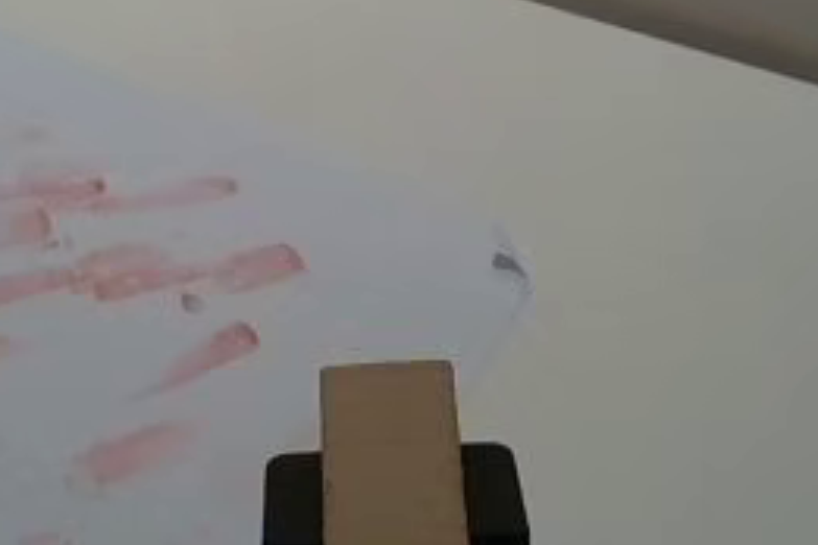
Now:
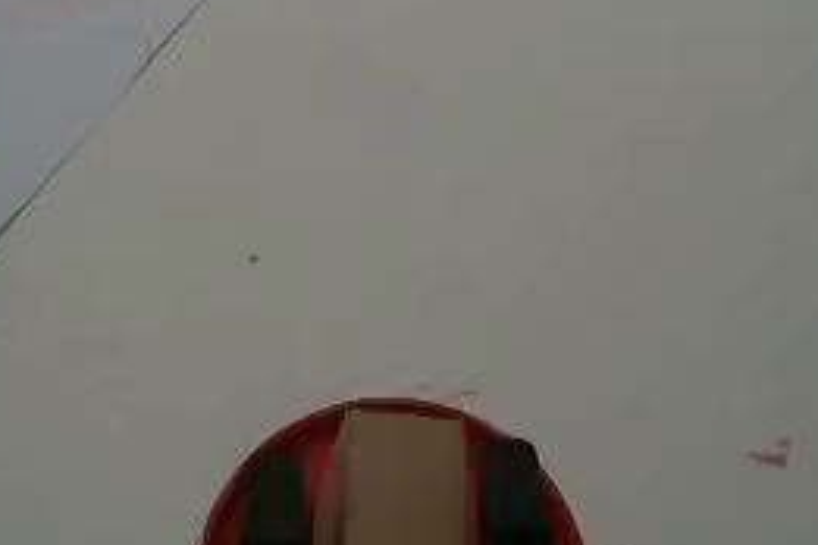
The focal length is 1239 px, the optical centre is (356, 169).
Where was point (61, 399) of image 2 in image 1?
out of view
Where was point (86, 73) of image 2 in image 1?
out of view
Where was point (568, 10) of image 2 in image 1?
[778, 467]
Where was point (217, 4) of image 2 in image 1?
hidden
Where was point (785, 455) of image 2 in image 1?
out of view
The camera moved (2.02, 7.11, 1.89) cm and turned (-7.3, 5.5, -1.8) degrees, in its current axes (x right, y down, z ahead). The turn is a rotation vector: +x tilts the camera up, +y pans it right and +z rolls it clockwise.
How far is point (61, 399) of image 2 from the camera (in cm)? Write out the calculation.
Same point in image 1: out of view, so can't triangulate
Depth ≈ 22.5 cm
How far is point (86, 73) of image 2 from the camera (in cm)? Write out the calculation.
Same point in image 1: out of view, so can't triangulate
Depth ≈ 26.9 cm
